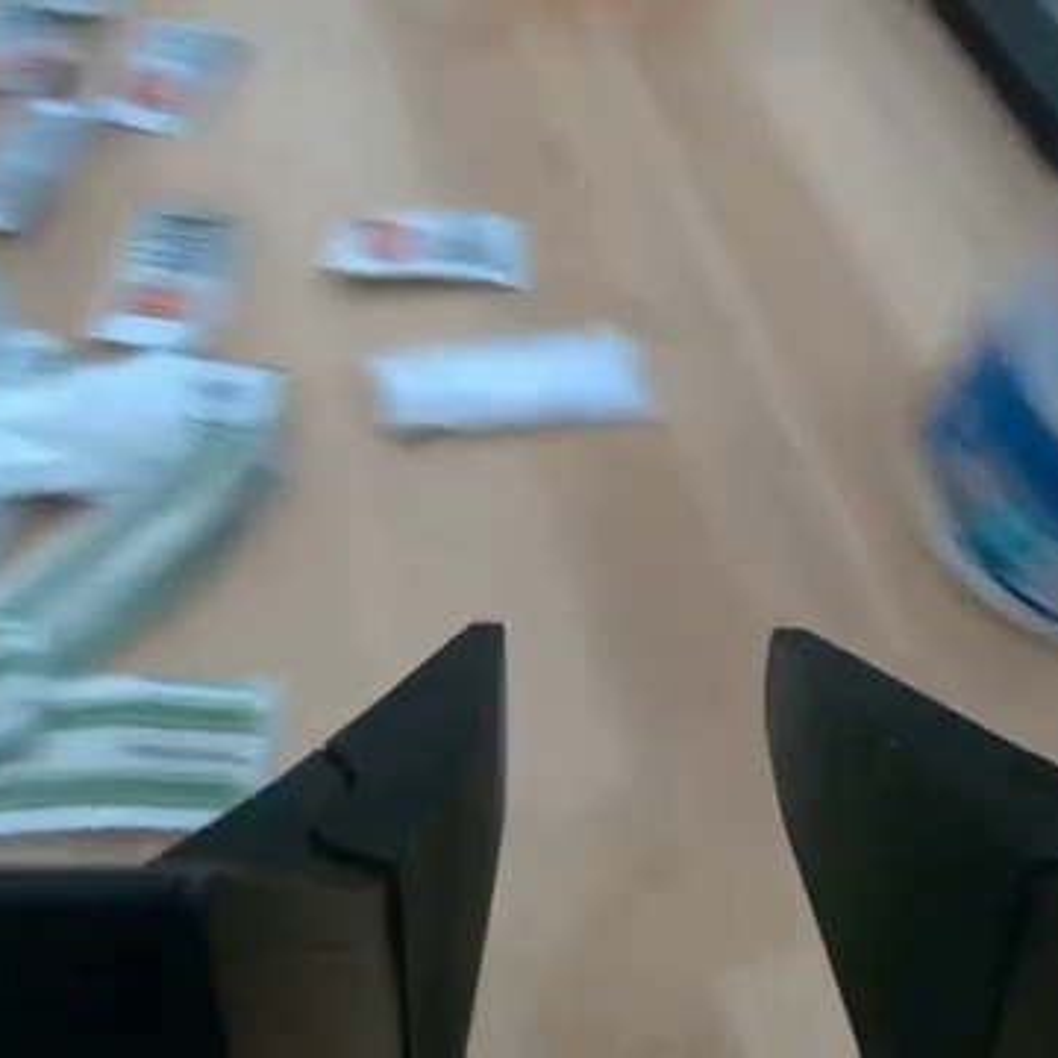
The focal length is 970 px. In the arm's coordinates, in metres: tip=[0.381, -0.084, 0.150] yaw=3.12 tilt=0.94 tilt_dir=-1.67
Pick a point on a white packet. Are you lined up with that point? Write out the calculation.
White packet: pixel (174, 268)
Spot straight below the gripper: (515, 938)
Error right in the image ≈ -0.116 m
Error up in the image ≈ 0.201 m
Image right, in the arm's axes = (cos(yaw), sin(yaw)) = (cos(3.12), sin(3.12)) = (-1.000, 0.022)
Image up, in the arm's axes = (-sin(yaw), cos(yaw)) = (-0.022, -1.000)
Move = error right × image right + error up × image up = -0.116 × (-1.000, 0.022) + 0.201 × (-0.022, -1.000) = (0.112, -0.204) m
Goal = tip + move = (0.381, -0.084) + (0.112, -0.204) = (0.493, -0.288) m
Length of the move = √(0.112² + (-0.204)²) = 0.233 m
Lined up (within 0.02 m)? 0.233 ≥ 0.02, so no
